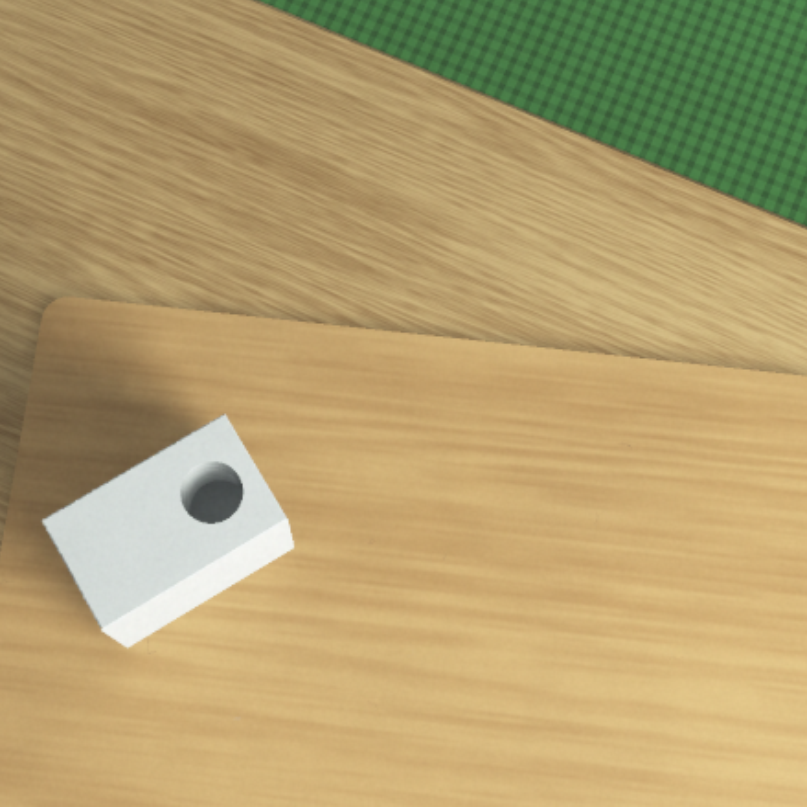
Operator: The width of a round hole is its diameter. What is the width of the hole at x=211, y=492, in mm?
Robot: roughly 19 mm
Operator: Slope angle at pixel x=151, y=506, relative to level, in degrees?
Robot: roughly 0 degrees
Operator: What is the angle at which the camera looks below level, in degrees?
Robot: roughly 76 degrees
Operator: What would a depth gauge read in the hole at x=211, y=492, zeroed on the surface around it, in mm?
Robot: roughly 30 mm
